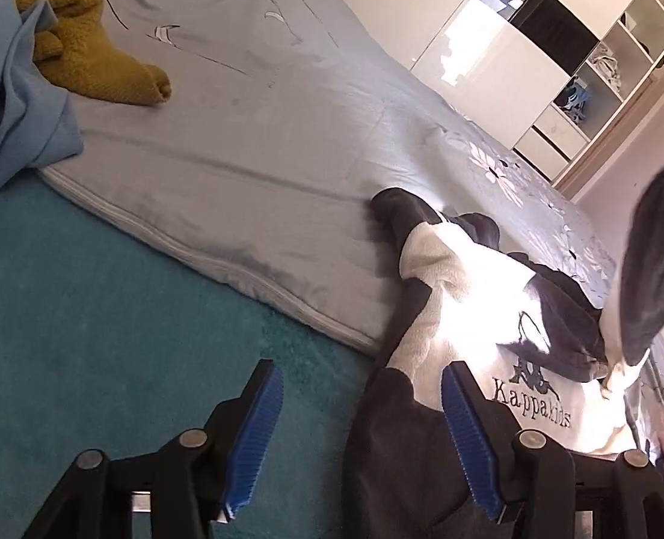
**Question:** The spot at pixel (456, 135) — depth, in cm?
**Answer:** 94.3

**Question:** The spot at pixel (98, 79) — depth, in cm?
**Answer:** 30.3

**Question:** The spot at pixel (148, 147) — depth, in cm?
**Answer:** 29.1

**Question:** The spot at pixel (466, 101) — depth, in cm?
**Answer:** 166.4

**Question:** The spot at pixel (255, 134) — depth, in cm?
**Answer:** 40.4

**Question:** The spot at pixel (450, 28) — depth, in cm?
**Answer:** 144.4

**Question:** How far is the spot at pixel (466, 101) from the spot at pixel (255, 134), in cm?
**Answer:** 163.4

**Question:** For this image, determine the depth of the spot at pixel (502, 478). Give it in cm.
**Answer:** 6.4

